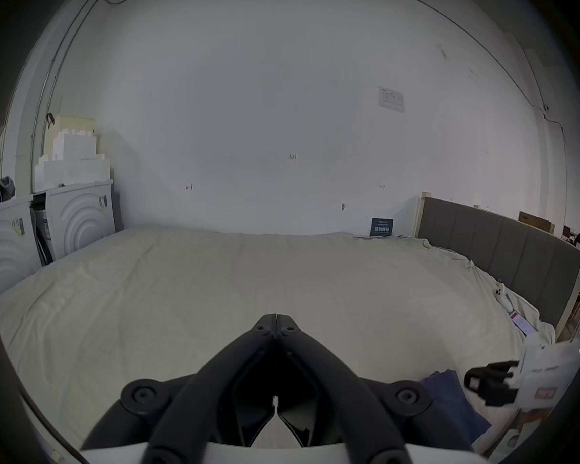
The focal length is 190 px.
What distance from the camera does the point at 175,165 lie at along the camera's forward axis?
3.386 feet

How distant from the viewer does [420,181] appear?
1175 mm

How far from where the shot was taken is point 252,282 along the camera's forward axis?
1.849 ft

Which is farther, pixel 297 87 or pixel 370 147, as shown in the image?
pixel 370 147

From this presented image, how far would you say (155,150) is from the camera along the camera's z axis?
98.8 cm

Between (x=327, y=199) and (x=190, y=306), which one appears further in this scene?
(x=327, y=199)

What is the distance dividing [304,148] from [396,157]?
0.64 metres

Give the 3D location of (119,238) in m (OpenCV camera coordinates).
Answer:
(-0.928, 0.038, 0.769)

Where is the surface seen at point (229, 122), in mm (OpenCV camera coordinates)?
(-356, -659, 994)

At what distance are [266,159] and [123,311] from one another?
101.8 centimetres

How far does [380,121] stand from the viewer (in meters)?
1.05

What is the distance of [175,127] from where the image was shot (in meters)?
0.96

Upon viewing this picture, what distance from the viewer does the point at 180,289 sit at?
0.48 meters

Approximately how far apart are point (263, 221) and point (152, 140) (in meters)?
0.95

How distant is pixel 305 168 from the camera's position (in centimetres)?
110.8

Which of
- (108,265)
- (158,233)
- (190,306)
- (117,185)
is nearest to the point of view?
(190,306)

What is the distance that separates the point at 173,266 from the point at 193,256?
108 millimetres

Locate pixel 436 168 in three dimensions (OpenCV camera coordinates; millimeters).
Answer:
(1134, -480, 1154)

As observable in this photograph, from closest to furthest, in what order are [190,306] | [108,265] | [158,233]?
1. [190,306]
2. [108,265]
3. [158,233]

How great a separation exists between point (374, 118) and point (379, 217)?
66.9 cm

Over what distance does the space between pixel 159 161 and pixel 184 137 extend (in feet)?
0.76

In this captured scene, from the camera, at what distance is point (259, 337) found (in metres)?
0.08
